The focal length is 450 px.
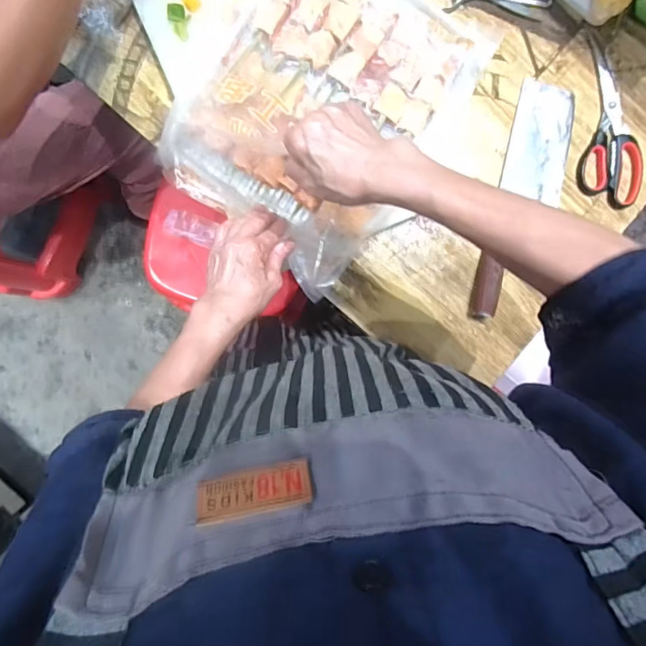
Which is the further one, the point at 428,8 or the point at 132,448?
the point at 428,8

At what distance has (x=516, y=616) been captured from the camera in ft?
0.527

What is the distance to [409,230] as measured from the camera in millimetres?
563

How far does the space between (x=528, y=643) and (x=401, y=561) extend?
0.046 metres

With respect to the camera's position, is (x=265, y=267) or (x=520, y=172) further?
(x=520, y=172)

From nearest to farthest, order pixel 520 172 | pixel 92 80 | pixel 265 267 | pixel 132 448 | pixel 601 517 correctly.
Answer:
1. pixel 601 517
2. pixel 132 448
3. pixel 265 267
4. pixel 92 80
5. pixel 520 172

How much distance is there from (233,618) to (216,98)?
0.448 m

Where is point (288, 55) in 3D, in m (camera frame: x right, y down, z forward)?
(-0.037, -0.295, 0.478)

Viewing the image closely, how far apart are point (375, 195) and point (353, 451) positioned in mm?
198

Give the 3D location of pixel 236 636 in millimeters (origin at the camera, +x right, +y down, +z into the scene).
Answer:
(-30, 110, 170)

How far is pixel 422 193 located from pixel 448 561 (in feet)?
0.766

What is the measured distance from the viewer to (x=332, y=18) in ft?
1.583

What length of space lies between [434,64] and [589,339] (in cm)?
37.7

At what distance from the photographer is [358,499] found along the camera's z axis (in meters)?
0.201

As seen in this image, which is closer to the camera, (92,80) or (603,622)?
(603,622)

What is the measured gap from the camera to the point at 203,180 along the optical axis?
0.488 metres

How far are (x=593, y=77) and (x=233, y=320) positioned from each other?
21.63 inches

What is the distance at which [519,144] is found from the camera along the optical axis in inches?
22.13

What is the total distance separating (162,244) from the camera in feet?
2.422

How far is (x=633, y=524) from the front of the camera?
6.89 inches

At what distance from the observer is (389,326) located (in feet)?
1.914

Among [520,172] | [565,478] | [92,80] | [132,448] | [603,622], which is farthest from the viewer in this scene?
[520,172]

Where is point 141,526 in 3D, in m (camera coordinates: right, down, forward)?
(-0.083, 0.092, 0.218)
